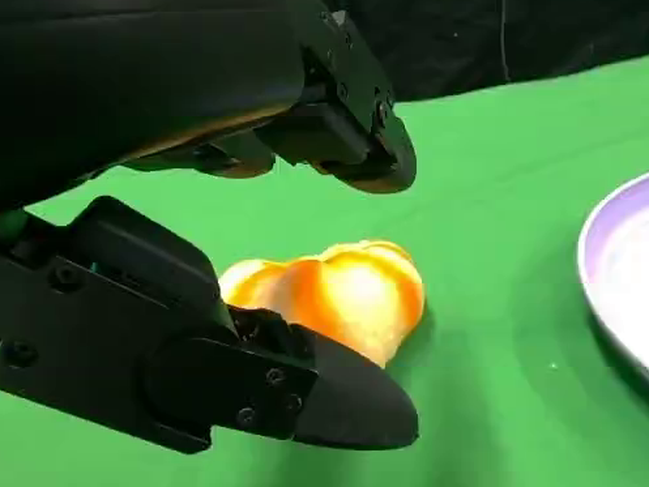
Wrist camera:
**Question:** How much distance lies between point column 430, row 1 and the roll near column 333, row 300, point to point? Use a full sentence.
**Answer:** Measured point to point, point column 430, row 1 and the roll near column 333, row 300 are 0.683 metres apart.

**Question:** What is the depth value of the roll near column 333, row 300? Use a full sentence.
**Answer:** Looking through the camera, the roll near column 333, row 300 is about 0.211 metres away.

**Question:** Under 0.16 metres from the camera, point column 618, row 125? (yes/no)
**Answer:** no

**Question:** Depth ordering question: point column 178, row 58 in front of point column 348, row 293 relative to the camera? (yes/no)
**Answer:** yes

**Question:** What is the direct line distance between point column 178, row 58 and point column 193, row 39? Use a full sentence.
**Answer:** The vector from point column 178, row 58 to point column 193, row 39 has a length of 0.004 metres.

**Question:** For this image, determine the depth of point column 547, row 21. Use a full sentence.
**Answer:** Measured from the camera, point column 547, row 21 is 0.765 metres away.

